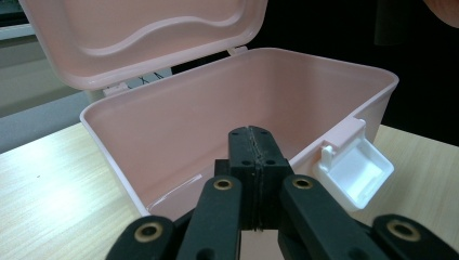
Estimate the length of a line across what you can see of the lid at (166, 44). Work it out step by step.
True size ~ 19.3 cm
Opposite edges: (41, 44), (241, 44)
Apparent size = 241 - 41 = 200 px
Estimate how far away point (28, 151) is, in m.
0.367
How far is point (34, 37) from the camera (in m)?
1.183
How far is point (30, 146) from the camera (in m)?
0.376
